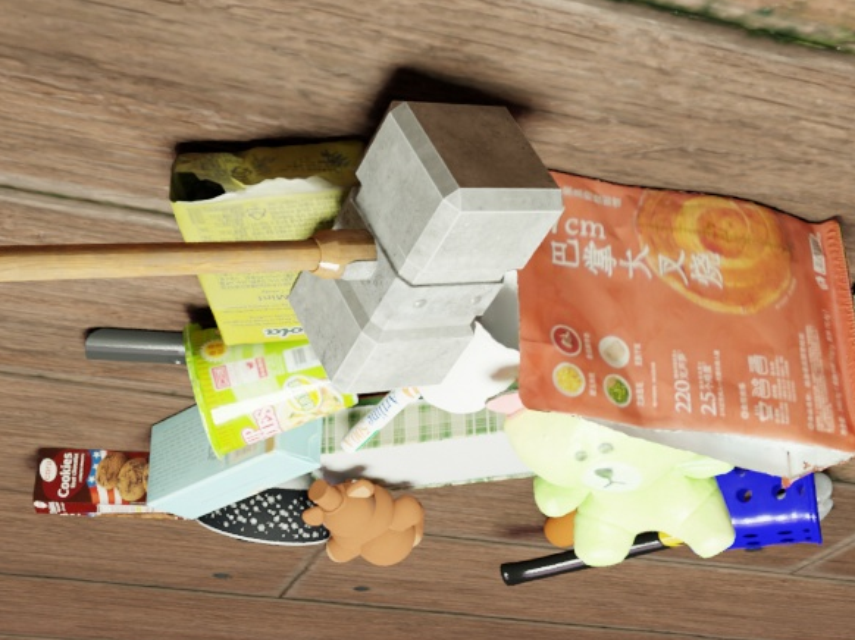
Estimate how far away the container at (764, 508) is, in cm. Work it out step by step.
Endpoints: (715, 481), (826, 481)
Physical size ~ 9.9 cm
Size in the image = 826 - 715 = 111 px
Focal length ~ 1350 px
Distance from the camera = focal length * physical size / size in the image = 1350 * 9.9 / 111 = 120.4 cm
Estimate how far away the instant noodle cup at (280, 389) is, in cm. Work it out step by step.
Endpoints: (192, 394), (355, 395)
Physical size ~ 11.6 cm
Size in the image = sqrt((355 - 192)**2 + (395 - 394)**2) = 163 px
Distance from the camera = focal length * physical size / size in the image = 1350 * 11.6 / 163 = 96.1 cm
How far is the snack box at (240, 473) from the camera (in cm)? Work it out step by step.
Endpoints: (149, 446), (320, 464)
Physical size ~ 14.0 cm
Size in the image = sqrt((320 - 149)**2 + (464 - 446)**2) = 172 px
Distance from the camera = focal length * physical size / size in the image = 1350 * 14.0 / 172 = 109.9 cm
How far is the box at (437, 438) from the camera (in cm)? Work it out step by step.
Endpoints: (316, 472), (531, 472)
Physical size ~ 18.0 cm
Size in the image = 531 - 316 = 215 px
Distance from the camera = focal length * physical size / size in the image = 1350 * 18.0 / 215 = 113.0 cm
